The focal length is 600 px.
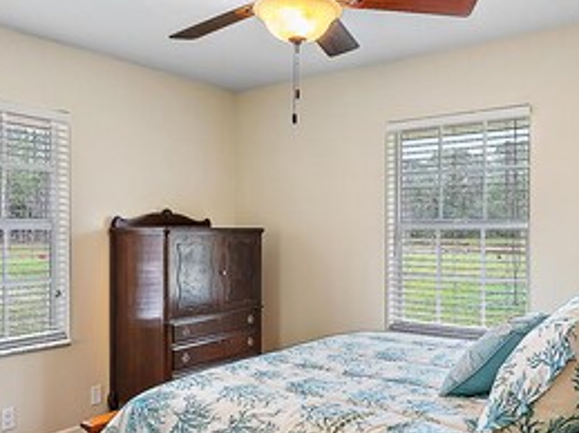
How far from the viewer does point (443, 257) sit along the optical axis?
382cm

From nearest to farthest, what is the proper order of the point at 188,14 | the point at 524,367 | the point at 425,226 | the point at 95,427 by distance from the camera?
the point at 524,367, the point at 95,427, the point at 188,14, the point at 425,226

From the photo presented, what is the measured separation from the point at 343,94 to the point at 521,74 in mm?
1238

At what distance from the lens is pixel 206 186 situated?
184 inches

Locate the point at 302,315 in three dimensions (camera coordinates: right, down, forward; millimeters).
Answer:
(105, 759, 4432)

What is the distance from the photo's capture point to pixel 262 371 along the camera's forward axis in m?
2.29

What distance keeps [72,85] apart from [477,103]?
2.51m

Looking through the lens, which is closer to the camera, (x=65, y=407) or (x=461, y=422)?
(x=461, y=422)

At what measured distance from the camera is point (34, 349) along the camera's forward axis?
11.7ft

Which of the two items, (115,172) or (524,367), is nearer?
(524,367)

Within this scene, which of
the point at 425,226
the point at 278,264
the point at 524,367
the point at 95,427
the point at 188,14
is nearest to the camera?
the point at 524,367

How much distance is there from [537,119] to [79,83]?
280cm

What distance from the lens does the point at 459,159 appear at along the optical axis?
3.78 m

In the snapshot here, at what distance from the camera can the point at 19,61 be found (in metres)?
3.58

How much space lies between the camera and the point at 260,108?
4.78 metres

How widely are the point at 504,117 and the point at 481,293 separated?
1.08m

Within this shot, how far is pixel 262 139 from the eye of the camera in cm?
475

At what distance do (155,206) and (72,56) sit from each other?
1095 millimetres

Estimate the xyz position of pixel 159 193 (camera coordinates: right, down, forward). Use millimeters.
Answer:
(-919, -152, 4301)

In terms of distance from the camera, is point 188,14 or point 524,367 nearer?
point 524,367

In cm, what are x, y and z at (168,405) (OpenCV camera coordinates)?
(-41, 64, 199)

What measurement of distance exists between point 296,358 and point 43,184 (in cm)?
206

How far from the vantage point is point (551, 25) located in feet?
11.1
